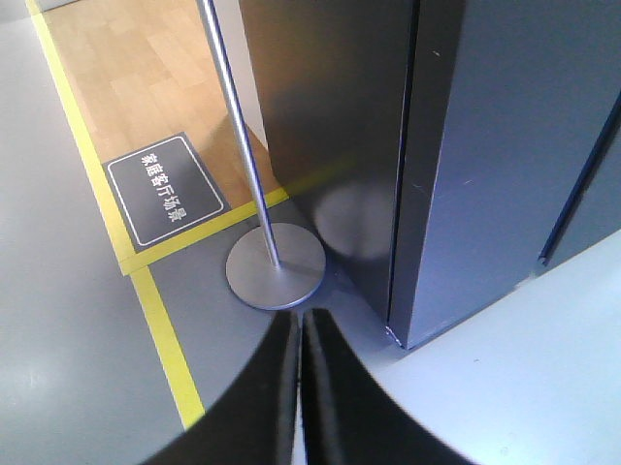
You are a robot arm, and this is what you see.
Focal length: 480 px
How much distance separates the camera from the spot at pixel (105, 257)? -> 1371 mm
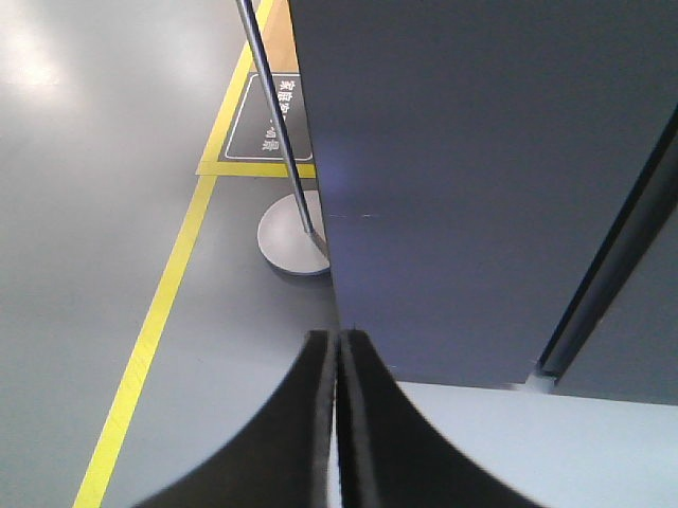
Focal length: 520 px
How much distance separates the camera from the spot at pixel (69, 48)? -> 2044 mm
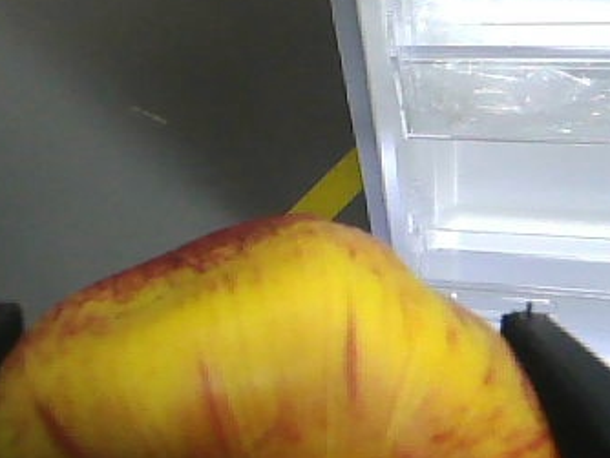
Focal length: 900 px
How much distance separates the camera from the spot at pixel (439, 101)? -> 450 mm
